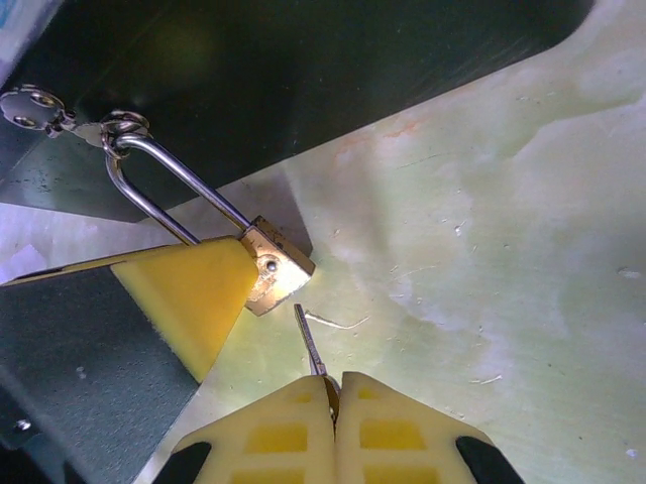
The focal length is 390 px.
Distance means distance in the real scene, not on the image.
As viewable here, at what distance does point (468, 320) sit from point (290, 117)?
0.078m

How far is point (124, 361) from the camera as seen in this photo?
91mm

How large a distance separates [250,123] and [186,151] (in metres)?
0.030

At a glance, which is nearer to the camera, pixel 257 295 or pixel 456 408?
pixel 456 408

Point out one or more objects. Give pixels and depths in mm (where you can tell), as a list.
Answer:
- key [311,343]
- padlock [274,270]: 126 mm

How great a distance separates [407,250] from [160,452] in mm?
158

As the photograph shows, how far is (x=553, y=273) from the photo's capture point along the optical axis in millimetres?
90

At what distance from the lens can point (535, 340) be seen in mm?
90

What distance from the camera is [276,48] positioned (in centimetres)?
9.0

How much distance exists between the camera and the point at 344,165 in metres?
0.134

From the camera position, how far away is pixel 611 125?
86 mm

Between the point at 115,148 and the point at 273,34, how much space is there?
62mm

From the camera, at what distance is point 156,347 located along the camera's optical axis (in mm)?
97

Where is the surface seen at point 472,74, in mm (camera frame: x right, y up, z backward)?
(39, 45, -104)

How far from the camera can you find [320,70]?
0.323 ft

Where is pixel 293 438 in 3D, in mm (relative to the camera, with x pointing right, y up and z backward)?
(-6, -36, -71)

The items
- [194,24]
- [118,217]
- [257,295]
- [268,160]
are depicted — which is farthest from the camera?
[118,217]

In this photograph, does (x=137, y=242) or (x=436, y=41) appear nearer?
(x=436, y=41)
